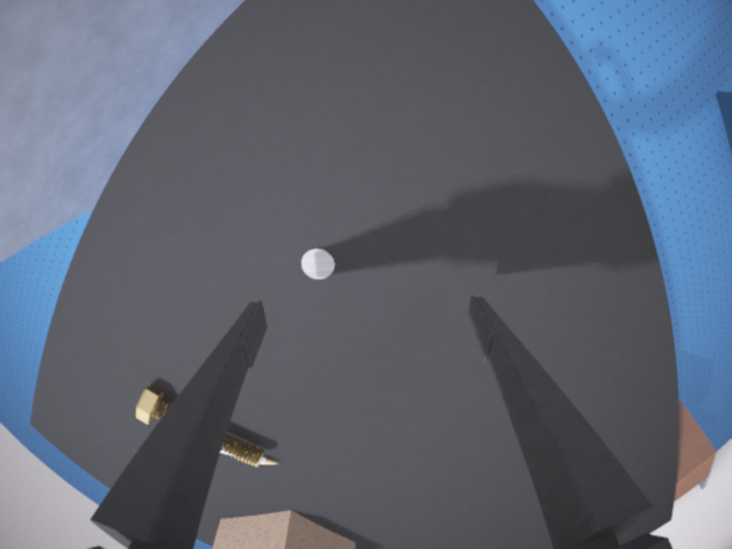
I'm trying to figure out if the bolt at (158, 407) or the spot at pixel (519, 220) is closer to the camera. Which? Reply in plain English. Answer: Between the bolt at (158, 407) and the spot at pixel (519, 220), the lens is nearest to the spot at pixel (519, 220).
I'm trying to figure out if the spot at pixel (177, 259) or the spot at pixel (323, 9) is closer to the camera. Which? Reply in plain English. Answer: Between the spot at pixel (177, 259) and the spot at pixel (323, 9), the lens is nearest to the spot at pixel (323, 9).
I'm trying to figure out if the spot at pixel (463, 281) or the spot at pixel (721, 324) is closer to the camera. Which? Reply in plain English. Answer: Between the spot at pixel (463, 281) and the spot at pixel (721, 324), the lens is nearest to the spot at pixel (463, 281).
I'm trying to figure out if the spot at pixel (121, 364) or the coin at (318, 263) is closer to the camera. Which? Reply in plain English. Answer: Between the spot at pixel (121, 364) and the coin at (318, 263), the lens is nearest to the coin at (318, 263).
